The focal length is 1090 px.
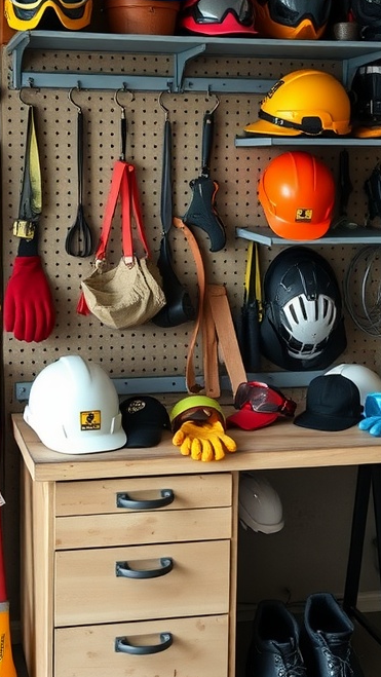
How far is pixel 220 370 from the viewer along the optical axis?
386cm

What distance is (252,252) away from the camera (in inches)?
149

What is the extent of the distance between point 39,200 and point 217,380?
871 mm

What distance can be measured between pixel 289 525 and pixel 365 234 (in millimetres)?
1227

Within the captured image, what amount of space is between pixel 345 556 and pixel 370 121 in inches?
66.7

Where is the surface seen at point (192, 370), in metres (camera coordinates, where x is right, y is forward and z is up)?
(0.01, 3.77, -0.11)

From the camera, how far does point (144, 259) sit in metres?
3.65

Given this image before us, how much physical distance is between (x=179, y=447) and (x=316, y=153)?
1.25m

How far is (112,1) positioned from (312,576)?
2272 mm

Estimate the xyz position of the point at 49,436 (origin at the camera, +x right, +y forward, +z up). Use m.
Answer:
(-0.41, 3.22, -0.28)

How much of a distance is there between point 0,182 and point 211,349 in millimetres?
921

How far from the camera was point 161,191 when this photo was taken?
3.74 m

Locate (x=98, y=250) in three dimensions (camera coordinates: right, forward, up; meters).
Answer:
(-0.31, 3.68, 0.30)

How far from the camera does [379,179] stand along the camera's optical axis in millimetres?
3812

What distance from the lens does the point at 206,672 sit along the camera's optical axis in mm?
3320

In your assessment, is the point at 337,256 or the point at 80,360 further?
the point at 337,256

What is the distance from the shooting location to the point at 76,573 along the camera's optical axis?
318cm

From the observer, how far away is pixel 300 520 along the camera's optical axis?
418 cm

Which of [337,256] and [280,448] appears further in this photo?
[337,256]

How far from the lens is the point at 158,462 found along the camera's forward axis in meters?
3.16
